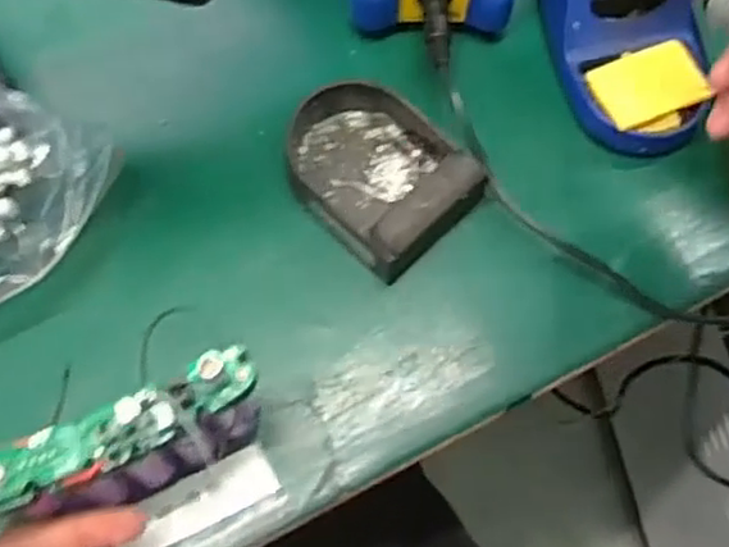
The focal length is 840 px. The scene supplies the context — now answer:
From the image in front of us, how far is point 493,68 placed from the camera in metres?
0.517

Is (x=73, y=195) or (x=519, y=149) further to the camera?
(x=519, y=149)

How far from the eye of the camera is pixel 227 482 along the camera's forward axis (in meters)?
0.410

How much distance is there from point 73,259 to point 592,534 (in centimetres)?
85.7

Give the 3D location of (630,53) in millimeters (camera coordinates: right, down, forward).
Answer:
(156, -129, 489)

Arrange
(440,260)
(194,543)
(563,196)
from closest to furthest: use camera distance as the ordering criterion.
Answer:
(194,543)
(440,260)
(563,196)

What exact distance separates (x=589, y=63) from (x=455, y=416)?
0.218 metres

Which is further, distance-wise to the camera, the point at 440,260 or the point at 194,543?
the point at 440,260

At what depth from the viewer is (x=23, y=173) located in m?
0.400

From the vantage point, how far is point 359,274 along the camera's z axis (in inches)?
17.87

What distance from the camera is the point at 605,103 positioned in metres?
0.483

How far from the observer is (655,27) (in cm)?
48.5

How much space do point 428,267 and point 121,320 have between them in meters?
0.166

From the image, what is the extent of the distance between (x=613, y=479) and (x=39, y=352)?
0.891 meters

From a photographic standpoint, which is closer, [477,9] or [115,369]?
[115,369]

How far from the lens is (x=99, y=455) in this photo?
0.325 metres

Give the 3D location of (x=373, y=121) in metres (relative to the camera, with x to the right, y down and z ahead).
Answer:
(0.005, -0.087, 0.480)

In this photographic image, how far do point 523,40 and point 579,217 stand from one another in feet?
0.374

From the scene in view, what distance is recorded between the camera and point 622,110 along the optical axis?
0.480 meters

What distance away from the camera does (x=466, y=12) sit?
486mm

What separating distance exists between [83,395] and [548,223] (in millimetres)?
289

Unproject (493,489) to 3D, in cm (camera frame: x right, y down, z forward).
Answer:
(15.9, 26.6, 102.4)

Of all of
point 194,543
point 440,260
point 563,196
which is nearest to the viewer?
point 194,543
